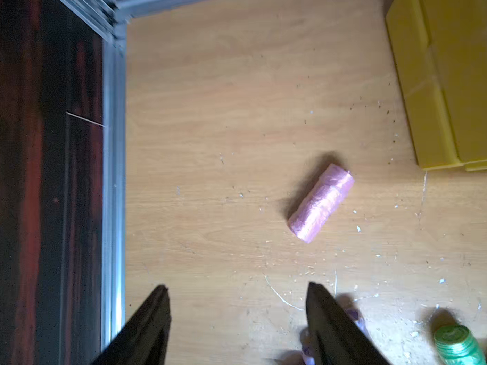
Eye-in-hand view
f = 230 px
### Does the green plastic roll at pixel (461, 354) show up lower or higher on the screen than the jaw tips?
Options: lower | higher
lower

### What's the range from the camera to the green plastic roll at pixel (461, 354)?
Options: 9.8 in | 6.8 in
9.8 in

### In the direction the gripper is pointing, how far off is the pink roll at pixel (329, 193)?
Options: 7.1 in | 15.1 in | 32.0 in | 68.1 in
7.1 in

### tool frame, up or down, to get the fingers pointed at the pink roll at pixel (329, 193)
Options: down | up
down

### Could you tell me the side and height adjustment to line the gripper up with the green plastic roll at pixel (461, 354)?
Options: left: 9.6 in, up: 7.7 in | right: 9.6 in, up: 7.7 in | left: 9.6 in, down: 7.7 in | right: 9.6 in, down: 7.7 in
right: 9.6 in, down: 7.7 in

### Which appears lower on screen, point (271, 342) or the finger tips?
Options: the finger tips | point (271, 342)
point (271, 342)

